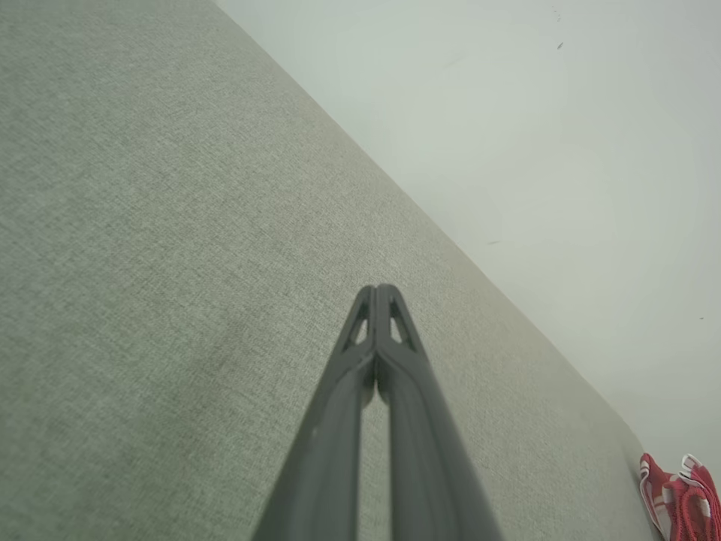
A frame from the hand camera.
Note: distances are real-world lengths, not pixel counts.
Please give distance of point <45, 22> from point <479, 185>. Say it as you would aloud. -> fifty-four centimetres
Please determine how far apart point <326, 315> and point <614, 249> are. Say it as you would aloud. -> sixty-one centimetres
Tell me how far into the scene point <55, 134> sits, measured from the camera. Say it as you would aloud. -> seventeen centimetres
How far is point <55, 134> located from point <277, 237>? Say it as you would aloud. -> eleven centimetres
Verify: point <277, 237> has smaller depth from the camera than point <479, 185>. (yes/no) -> yes
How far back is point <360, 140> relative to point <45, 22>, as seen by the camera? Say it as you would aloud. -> thirty-nine centimetres
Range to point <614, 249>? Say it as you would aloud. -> sixty-one centimetres
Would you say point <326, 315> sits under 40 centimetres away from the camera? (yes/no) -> yes
